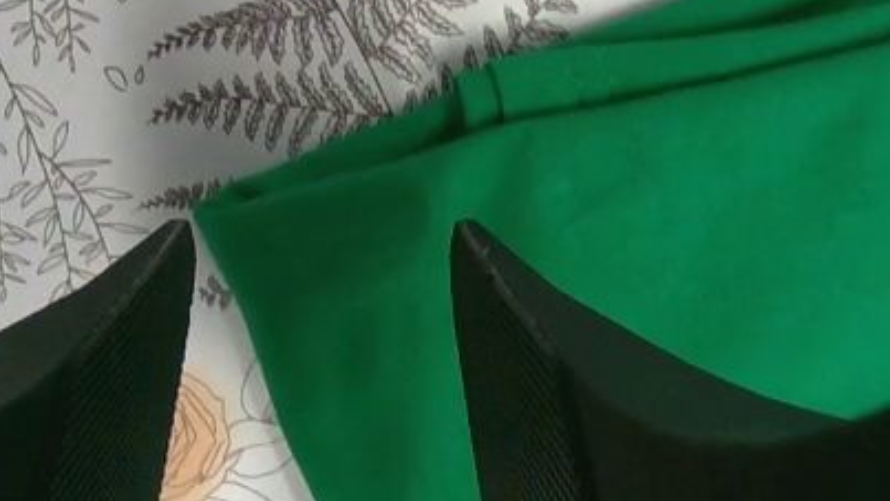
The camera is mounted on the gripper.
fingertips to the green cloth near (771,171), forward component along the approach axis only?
~0.014 meters
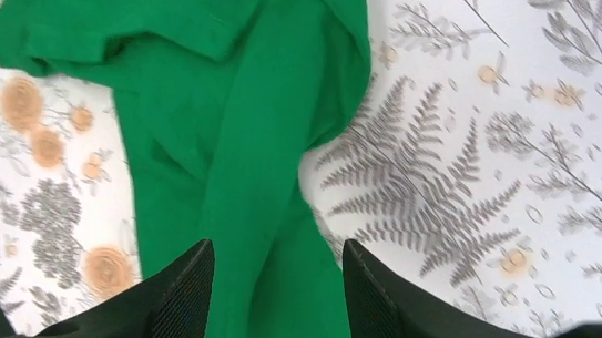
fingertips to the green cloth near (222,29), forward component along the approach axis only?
~0.134 meters
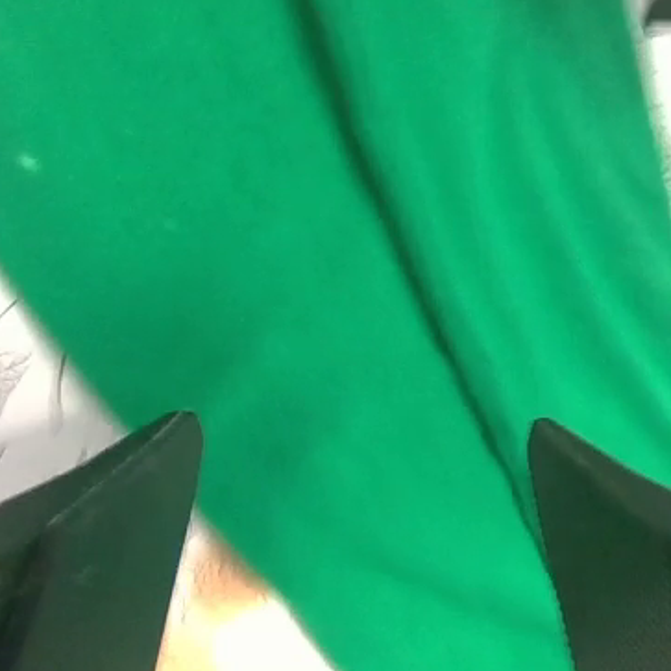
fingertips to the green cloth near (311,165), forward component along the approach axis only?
~0.067 meters
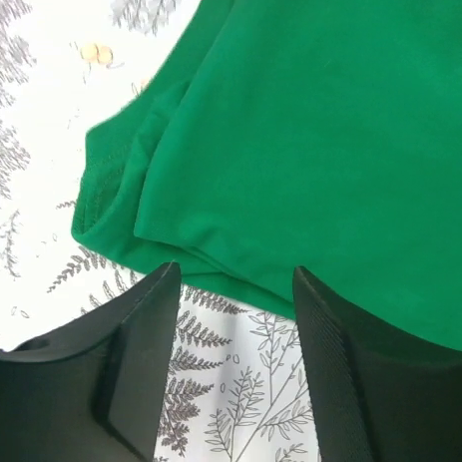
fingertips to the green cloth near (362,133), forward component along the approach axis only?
~0.070 meters
